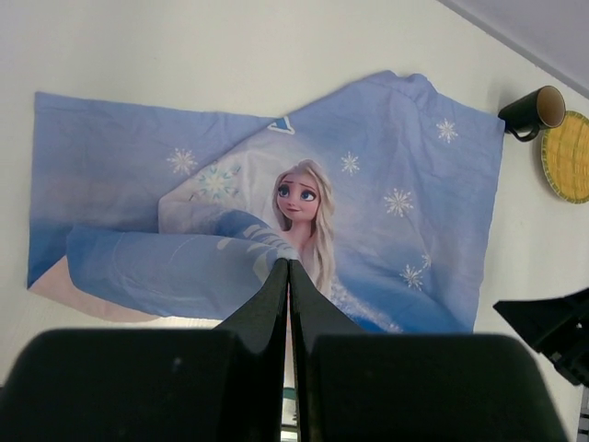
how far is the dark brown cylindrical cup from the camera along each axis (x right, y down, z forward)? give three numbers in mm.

(390, -179, 568)

